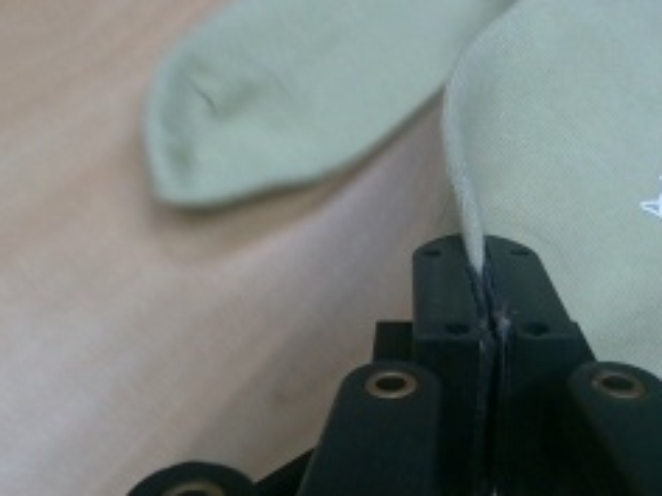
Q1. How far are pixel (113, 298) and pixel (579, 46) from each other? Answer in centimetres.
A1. 13.2

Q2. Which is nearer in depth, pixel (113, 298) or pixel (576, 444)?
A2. pixel (576, 444)

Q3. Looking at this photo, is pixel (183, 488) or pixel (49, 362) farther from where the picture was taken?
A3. pixel (49, 362)

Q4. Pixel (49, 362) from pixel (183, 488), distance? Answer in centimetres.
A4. 10.4

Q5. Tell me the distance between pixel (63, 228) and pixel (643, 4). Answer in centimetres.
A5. 16.6

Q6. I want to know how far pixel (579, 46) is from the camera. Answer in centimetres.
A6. 14.5

